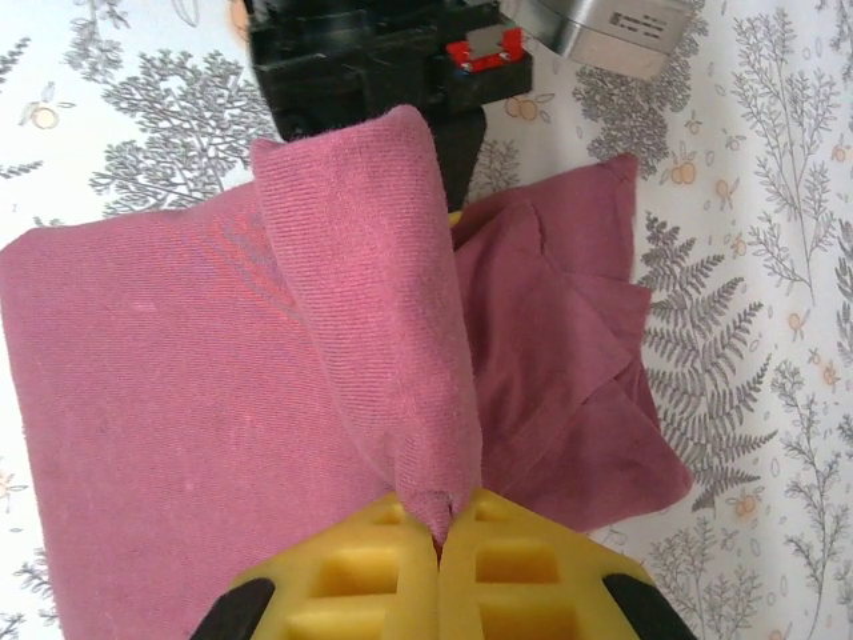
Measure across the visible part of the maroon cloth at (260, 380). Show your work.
Actual size ≈ 25.3 cm
Edge pixels: (27, 437), (639, 288)
Apparent size = √((639 − 27)² + (437 − 288)²) = 630 px
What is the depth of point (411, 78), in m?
0.123
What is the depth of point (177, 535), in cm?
18.1
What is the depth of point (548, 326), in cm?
22.8
